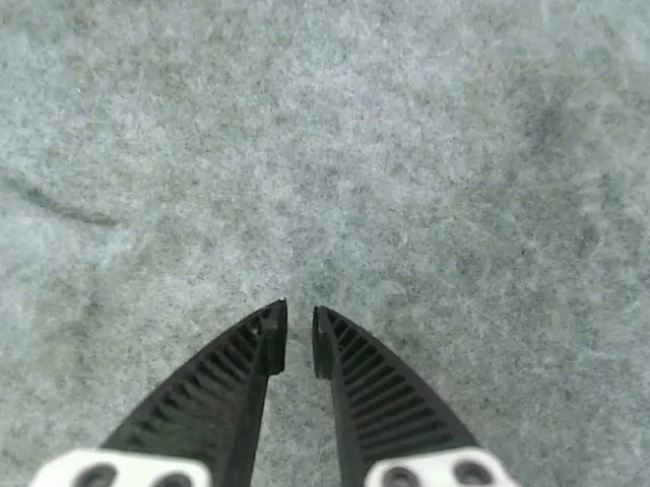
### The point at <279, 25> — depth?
6 inches

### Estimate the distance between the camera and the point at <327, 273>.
5 inches

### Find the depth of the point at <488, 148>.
6 inches

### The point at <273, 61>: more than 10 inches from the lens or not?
no

